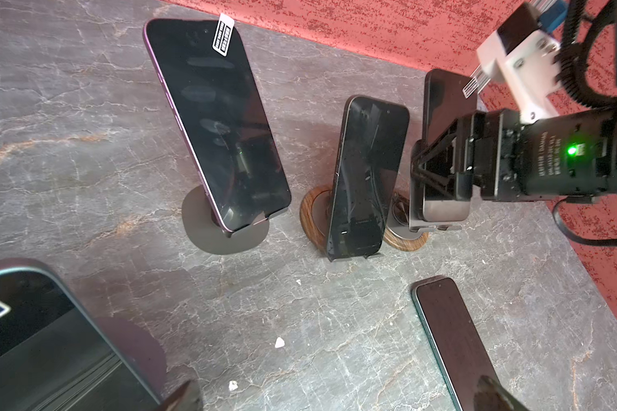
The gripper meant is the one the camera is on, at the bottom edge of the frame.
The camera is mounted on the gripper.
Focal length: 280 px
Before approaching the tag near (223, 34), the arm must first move 86 millimeters left and 123 millimeters up.
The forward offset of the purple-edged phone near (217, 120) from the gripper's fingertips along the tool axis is 167 millimeters.
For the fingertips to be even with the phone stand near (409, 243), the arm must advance 261 millimeters.
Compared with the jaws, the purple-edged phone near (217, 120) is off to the left.
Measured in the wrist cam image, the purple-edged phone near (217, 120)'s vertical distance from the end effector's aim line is 67 millimeters up.
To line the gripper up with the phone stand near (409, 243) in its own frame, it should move 99 millimeters right and 85 millimeters down.
